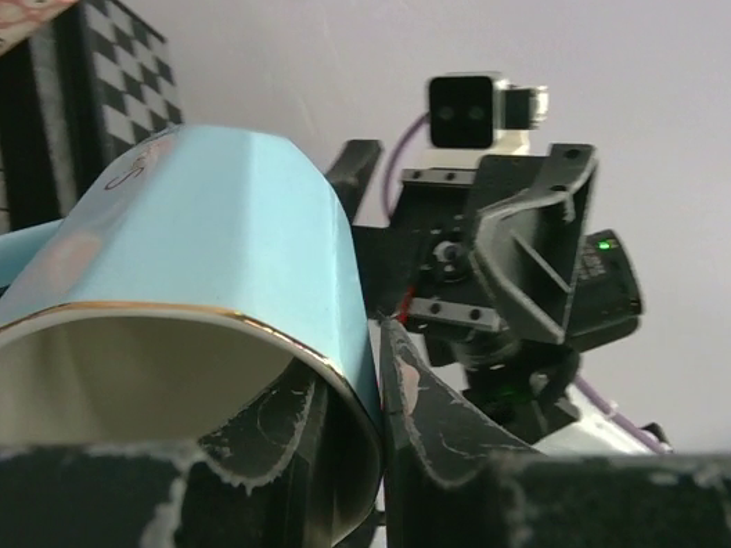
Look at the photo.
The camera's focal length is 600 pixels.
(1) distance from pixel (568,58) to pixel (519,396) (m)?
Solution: About 0.502 meters, straight-line.
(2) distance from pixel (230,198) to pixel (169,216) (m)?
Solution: About 0.014 meters, straight-line.
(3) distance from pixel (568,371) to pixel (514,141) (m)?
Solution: About 0.156 meters, straight-line.
